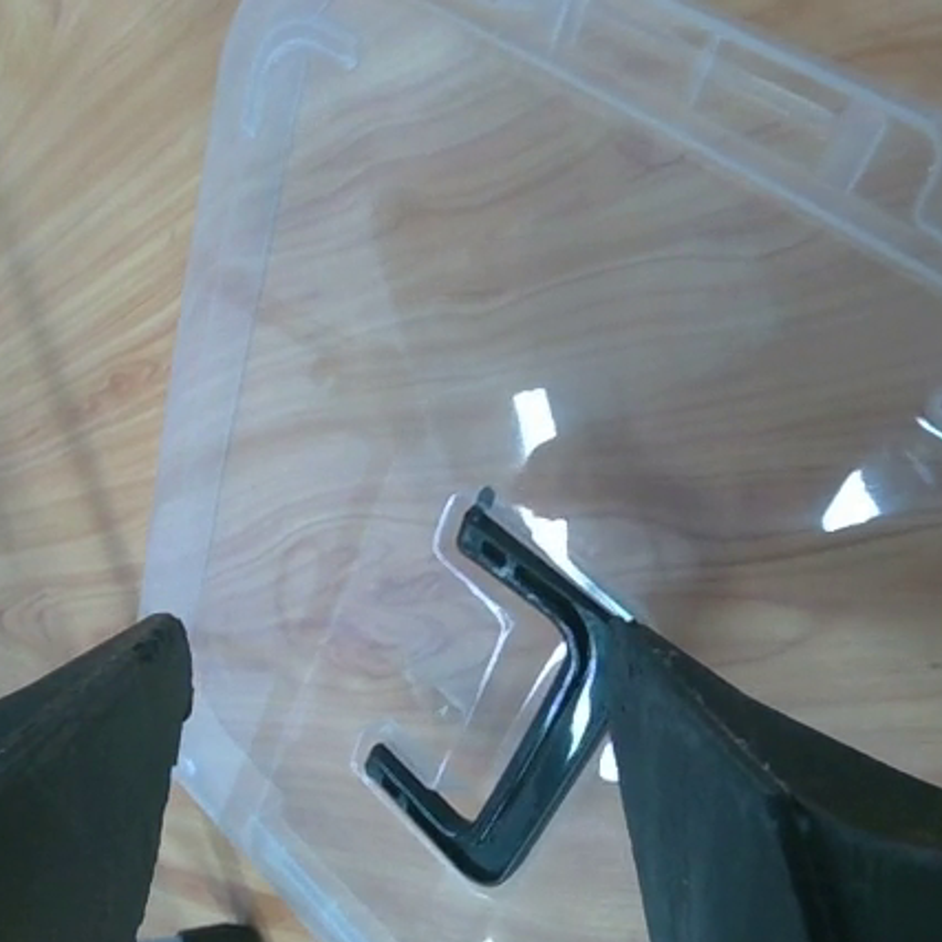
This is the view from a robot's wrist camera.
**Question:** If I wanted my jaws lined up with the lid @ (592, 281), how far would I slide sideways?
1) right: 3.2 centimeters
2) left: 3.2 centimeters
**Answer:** 1

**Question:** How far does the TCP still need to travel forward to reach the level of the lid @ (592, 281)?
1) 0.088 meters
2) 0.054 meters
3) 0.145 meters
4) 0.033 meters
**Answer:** 2

